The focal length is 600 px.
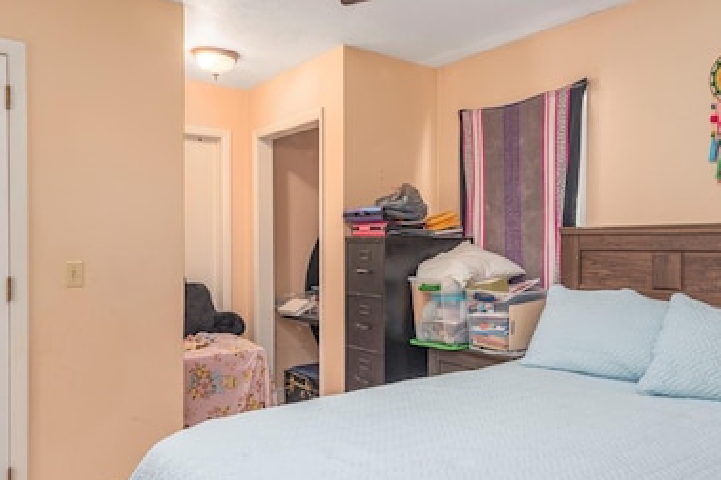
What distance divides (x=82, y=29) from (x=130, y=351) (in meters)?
1.48

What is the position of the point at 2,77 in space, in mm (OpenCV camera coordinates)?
(-1447, -665, 2693)

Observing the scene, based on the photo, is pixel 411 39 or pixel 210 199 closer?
pixel 411 39

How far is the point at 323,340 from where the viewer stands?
3774 millimetres

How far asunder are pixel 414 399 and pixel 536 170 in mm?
1699

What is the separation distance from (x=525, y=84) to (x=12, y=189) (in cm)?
253

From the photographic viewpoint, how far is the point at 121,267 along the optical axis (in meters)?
2.96

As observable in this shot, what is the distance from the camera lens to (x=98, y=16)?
2918 millimetres

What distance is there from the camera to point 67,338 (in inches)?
111

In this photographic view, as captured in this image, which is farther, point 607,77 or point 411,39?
point 411,39

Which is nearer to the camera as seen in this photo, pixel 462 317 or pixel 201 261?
pixel 462 317

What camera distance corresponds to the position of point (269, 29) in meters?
3.37

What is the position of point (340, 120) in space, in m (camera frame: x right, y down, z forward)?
(-0.10, -0.69, 3.59)

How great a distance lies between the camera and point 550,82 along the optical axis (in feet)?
10.5

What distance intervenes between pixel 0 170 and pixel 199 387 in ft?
4.94

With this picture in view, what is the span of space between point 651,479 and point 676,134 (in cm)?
185

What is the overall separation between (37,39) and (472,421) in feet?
7.96

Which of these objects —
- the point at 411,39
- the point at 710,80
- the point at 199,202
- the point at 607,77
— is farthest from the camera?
the point at 199,202

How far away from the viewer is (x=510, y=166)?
11.0 ft

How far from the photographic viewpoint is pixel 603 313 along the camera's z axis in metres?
2.36

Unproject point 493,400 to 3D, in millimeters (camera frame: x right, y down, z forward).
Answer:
(441, 533, 1935)

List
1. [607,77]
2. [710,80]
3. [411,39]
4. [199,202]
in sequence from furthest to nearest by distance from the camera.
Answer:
[199,202], [411,39], [607,77], [710,80]

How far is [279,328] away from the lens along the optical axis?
188 inches
